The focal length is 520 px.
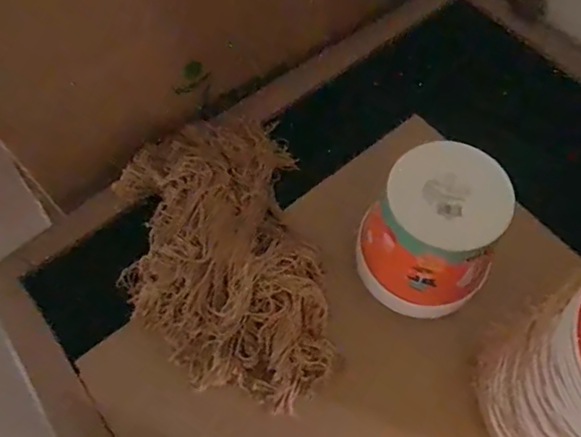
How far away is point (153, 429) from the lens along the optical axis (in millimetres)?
626

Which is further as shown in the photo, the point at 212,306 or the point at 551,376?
the point at 212,306

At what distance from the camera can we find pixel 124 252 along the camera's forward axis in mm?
790

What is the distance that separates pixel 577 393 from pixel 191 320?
1.348ft

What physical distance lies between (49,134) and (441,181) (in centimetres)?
43.9

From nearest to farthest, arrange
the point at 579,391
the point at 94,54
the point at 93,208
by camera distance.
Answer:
the point at 579,391, the point at 94,54, the point at 93,208

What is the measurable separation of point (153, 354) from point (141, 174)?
0.824ft

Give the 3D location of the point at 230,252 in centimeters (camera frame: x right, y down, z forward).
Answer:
(-7.1, 4.1, 62.4)

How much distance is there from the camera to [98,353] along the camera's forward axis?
64.0 centimetres

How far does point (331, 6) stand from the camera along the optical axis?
0.78 m

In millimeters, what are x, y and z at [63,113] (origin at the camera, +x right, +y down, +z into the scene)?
(-261, -120, 601)

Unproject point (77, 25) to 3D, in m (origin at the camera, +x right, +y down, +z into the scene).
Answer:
(-0.208, -0.188, 0.510)

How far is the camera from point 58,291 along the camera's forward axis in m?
0.75

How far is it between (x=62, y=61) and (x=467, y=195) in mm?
439

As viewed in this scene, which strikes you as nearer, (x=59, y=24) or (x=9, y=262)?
(x=59, y=24)

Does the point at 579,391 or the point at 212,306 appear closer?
the point at 579,391

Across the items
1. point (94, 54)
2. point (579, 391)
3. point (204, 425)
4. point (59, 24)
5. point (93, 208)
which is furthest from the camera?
point (93, 208)

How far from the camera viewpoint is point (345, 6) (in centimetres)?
79.0

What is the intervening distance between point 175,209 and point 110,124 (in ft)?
0.45

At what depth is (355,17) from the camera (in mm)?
821

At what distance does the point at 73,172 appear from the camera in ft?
2.18

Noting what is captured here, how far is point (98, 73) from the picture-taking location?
1.947ft

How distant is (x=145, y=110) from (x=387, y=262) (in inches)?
14.75
